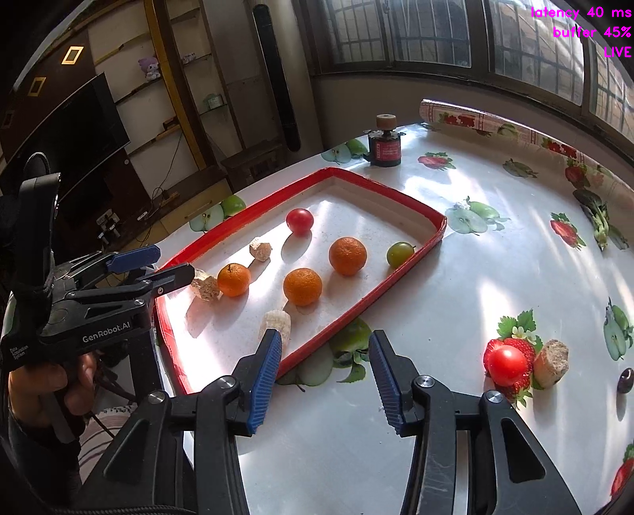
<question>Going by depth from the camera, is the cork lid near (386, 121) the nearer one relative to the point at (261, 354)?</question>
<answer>no</answer>
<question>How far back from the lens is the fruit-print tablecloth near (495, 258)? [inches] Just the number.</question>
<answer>8.9</answer>
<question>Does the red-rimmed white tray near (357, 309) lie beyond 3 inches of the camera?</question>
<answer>yes</answer>
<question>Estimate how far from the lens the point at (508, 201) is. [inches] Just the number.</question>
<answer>11.3</answer>
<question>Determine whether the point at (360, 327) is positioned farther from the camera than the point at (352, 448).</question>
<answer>yes</answer>
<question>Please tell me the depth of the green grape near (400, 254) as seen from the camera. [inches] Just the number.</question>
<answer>8.9</answer>
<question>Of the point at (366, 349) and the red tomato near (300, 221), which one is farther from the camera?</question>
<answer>red tomato near (300, 221)</answer>
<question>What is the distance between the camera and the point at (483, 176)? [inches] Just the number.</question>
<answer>13.4</answer>
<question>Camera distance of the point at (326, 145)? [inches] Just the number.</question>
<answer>82.2</answer>
